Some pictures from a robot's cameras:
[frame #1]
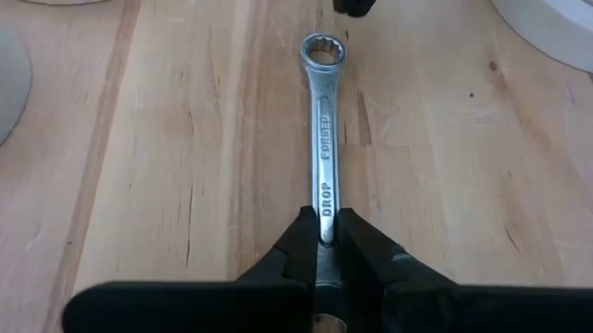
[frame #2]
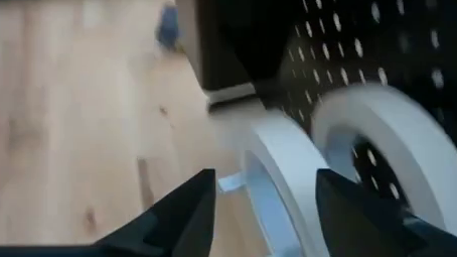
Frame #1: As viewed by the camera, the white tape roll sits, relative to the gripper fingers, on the right.
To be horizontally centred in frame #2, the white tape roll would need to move left.
